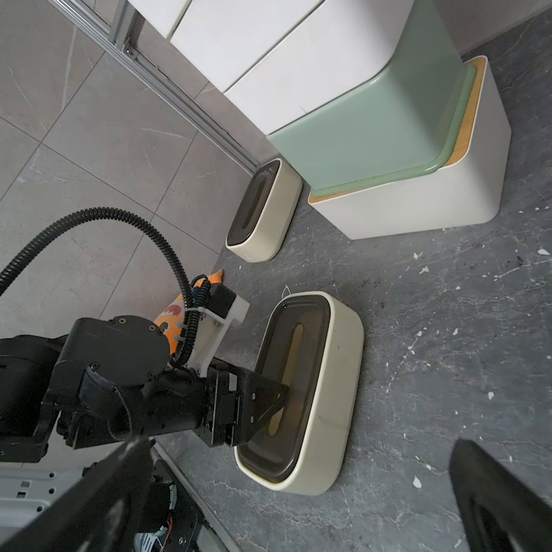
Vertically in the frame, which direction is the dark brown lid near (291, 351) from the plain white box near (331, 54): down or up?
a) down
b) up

a

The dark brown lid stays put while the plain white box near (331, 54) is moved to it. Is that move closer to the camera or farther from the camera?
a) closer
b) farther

b

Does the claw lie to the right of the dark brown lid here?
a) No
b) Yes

b

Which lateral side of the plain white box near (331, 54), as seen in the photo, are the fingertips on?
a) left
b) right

a

